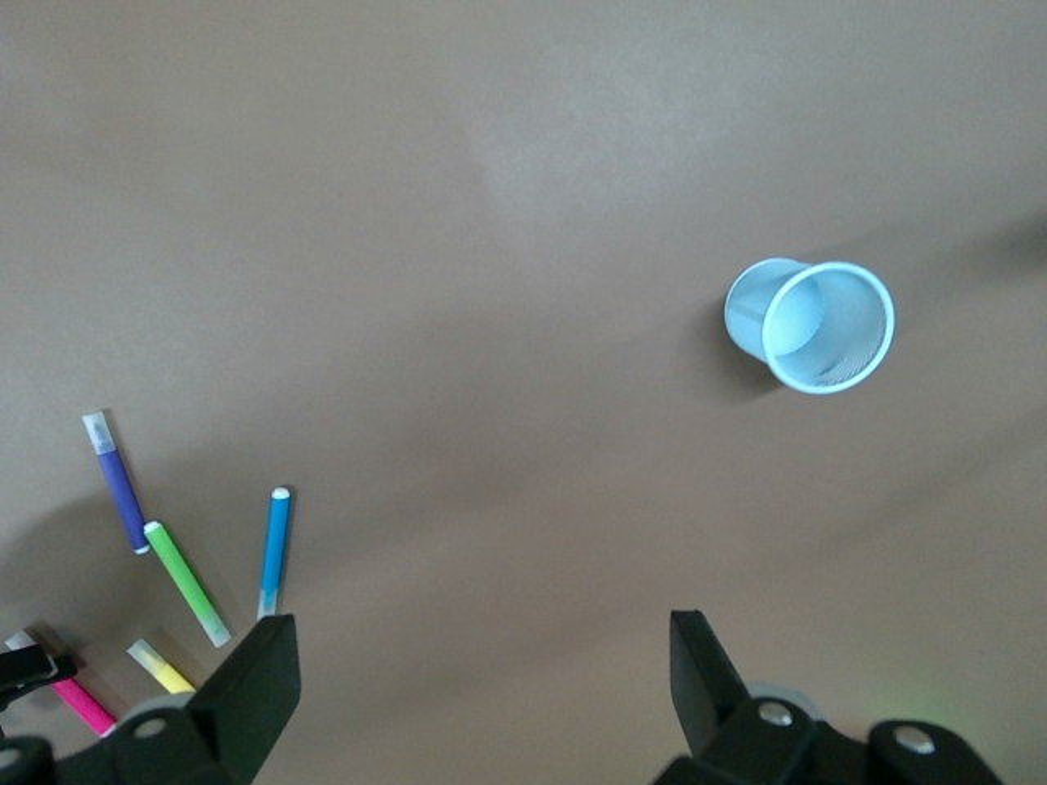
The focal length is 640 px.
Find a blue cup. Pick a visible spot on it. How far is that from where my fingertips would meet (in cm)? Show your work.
Where the fingertips would meet: pixel (485, 625), depth ≈ 16.4 cm
Blue cup: pixel (815, 322), depth ≈ 51.5 cm
Ahead = object depth - fingertip depth = 51.5 - 16.4 = 35.1 cm
Right of the fingertips ≈ 24.6 cm
Down from the fingertips ≈ -11.9 cm
Distance = √(ahead² + right² + down²) = √(35.1² + 24.6² + (-11.9)²) = 44.5 cm
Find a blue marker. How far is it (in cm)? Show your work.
Pixel: (95, 424)
Opposite edges: (92, 414), (145, 552)
Size in pixels = √((145 - 92)² + (552 - 414)²) = 148 px
True size ≈ 13.0 cm
Depth = focal length × true size / size in pixels = 640 × 13.0 / 148 = 56.2 cm
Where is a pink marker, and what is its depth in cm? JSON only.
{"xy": [74, 695], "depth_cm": 60.9}
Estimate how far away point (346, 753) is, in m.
0.632
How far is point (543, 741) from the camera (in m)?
0.628
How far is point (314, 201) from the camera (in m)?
0.500
